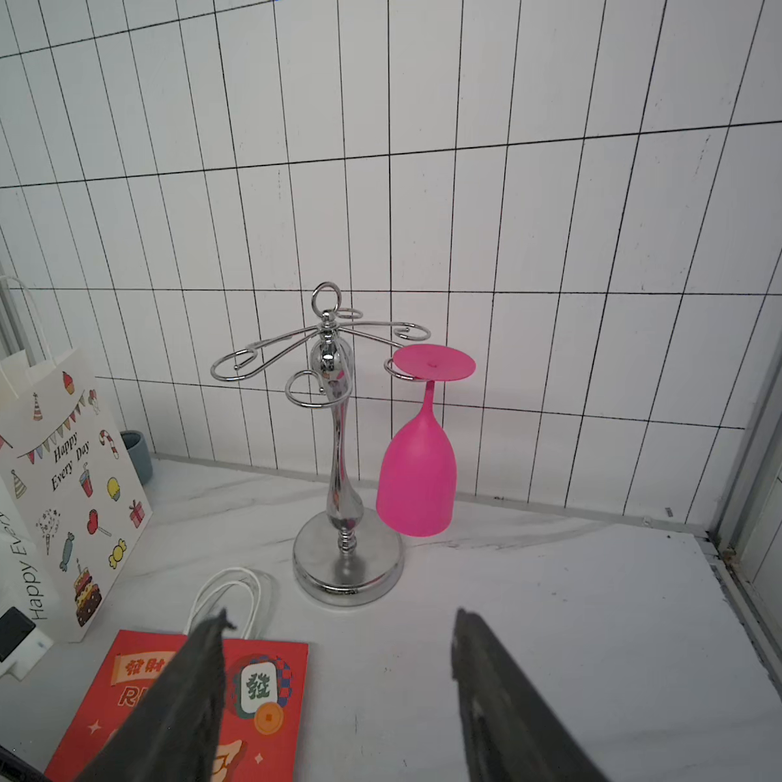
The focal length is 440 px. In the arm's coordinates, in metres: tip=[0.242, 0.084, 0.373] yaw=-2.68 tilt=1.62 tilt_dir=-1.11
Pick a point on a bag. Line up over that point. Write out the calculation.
Bag: pixel (283, 745)
Going straight down, the gripper lands: below the picture
Offset right in the picture ≈ -0.067 m
Offset up in the picture ≈ 0.172 m
Picture right, in the arm's axes = (cos(yaw), sin(yaw)) = (cos(-2.68), sin(-2.68)) = (-0.895, -0.445)
Picture up, in the arm's axes = (-sin(yaw), cos(yaw)) = (0.445, -0.895)
Move = offset right × picture right + offset up × picture up = -0.067 × (-0.895, -0.445) + 0.172 × (0.445, -0.895) = (0.137, -0.124) m
Target = tip + move = (0.242, 0.084) + (0.137, -0.124) = (0.379, -0.040) m
Length of the move = √(0.137² + (-0.124)²) = 0.185 m
Lined up before moving (within 0.02 m)? 0.185 ≥ 0.02, so no
